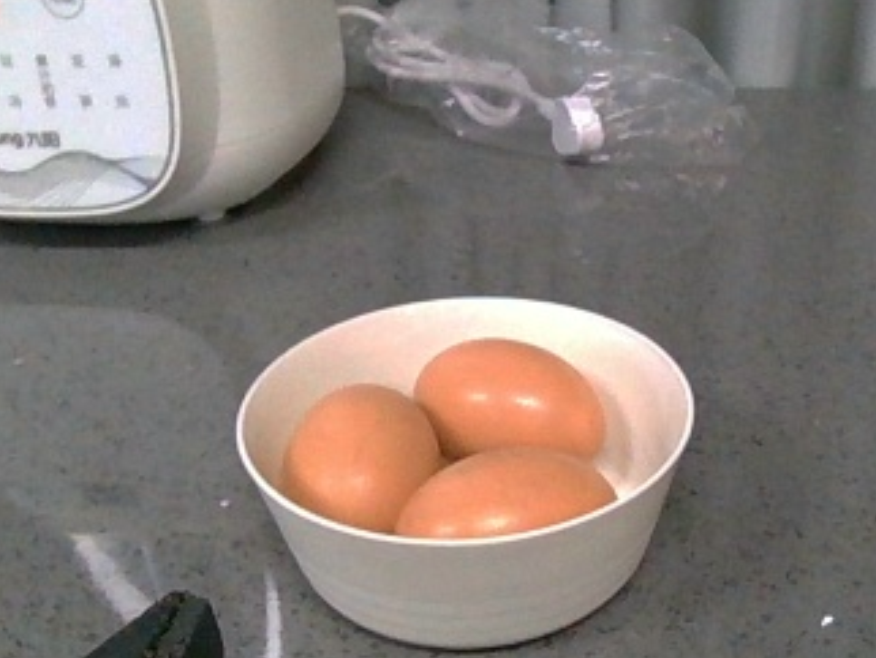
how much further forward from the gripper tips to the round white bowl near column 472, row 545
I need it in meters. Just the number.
0.111
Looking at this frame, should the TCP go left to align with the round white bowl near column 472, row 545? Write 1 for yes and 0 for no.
1
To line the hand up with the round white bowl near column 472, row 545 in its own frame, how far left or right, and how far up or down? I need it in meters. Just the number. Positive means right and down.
[-0.026, 0.080]
